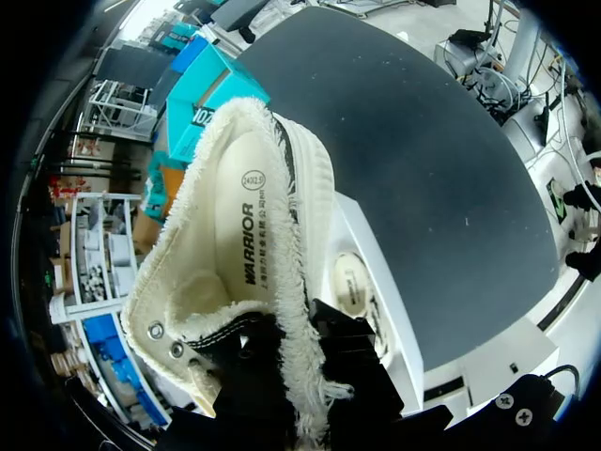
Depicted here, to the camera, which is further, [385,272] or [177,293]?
[385,272]

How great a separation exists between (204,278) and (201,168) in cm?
6.3

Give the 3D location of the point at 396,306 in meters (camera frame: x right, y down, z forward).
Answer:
(0.139, 0.116, 0.268)

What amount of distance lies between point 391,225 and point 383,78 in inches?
12.96

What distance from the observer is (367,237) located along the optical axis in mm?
294

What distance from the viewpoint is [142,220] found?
49.81 inches

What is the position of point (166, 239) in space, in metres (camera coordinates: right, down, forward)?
(-0.070, 0.004, 0.083)

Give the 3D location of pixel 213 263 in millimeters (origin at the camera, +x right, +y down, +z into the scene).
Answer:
(-57, 20, 113)

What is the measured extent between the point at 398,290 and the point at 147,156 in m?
4.056

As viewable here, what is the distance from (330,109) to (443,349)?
0.570m

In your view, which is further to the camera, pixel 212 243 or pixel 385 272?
pixel 385 272

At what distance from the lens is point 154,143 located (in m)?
2.458

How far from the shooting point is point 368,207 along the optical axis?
1.171 ft

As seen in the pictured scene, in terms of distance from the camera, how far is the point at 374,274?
22.7cm

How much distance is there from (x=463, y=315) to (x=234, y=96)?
0.694 metres

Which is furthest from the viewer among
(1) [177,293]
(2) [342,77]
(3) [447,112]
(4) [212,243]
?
(2) [342,77]

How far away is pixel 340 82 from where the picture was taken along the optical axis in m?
0.367

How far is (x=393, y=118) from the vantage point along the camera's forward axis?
1.058 feet

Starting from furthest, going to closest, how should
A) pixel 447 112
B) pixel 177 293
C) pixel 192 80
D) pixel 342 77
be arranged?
pixel 192 80 > pixel 342 77 > pixel 447 112 > pixel 177 293

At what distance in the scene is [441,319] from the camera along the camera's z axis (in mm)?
288

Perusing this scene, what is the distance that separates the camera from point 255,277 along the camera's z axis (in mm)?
113

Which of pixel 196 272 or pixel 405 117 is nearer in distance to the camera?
pixel 196 272

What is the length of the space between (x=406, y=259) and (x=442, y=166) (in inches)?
7.35
